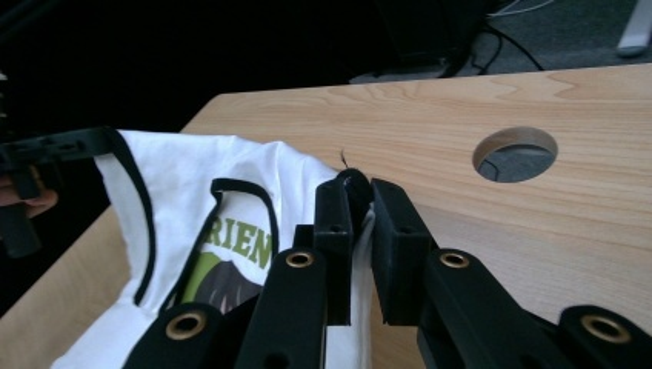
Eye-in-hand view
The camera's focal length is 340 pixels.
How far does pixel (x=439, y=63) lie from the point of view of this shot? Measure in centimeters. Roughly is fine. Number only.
156
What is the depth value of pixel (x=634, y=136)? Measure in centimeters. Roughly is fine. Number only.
19
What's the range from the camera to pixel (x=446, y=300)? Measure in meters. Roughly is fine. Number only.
0.06
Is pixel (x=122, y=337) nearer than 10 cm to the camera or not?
no
